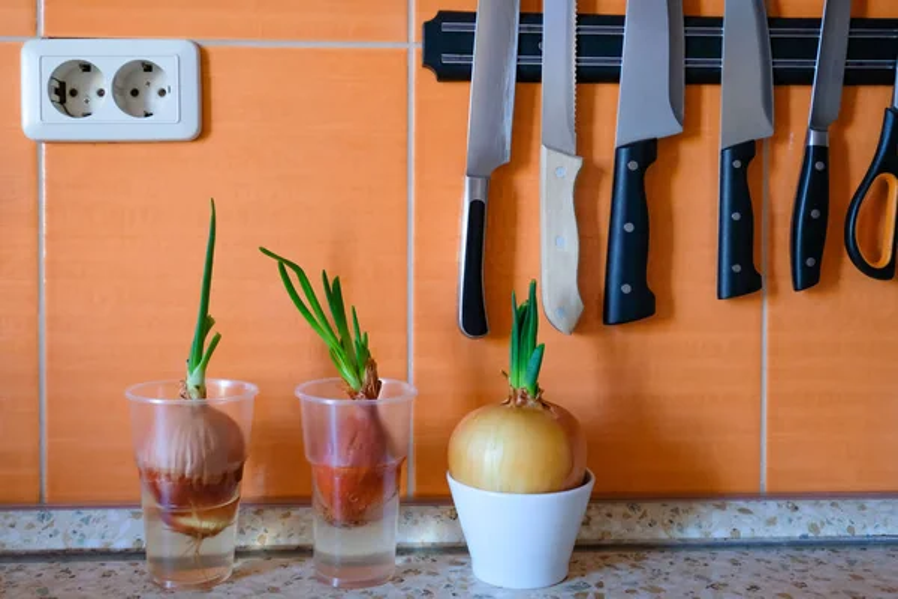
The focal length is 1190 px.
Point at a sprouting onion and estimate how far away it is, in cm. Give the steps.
Pixel: (195, 441)
Opposite edges: (195, 548), (213, 201)
Apparent size = √((213 − 195)² + (548 − 201)²) = 347 px
Actual size ≈ 19.9 cm
Depth = focal length × actual size / apparent size = 1190 × 19.9 / 347 = 68.2 cm
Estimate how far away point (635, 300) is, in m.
0.76
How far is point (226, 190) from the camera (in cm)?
76.1
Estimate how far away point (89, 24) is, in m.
0.75
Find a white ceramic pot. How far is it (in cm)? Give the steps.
Pixel: (520, 532)
Opposite edges: (461, 530), (576, 533)
Apparent size = √((576 − 461)² + (533 − 530)²) = 115 px
Actual size ≈ 6.7 cm
Depth = focal length × actual size / apparent size = 1190 × 6.7 / 115 = 69.3 cm
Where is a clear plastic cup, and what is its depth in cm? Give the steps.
Pixel: (355, 478)
Opposite edges: (344, 384), (355, 587)
Apparent size = √((355 − 344)² + (587 − 384)²) = 203 px
Actual size ≈ 11.9 cm
Depth = focal length × actual size / apparent size = 1190 × 11.9 / 203 = 69.8 cm
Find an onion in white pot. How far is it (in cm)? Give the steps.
Pixel: (520, 427)
Opposite edges: (514, 491), (533, 282)
Apparent size = √((533 − 514)² + (491 − 282)²) = 210 px
Actual size ≈ 12.2 cm
Depth = focal length × actual size / apparent size = 1190 × 12.2 / 210 = 69.1 cm
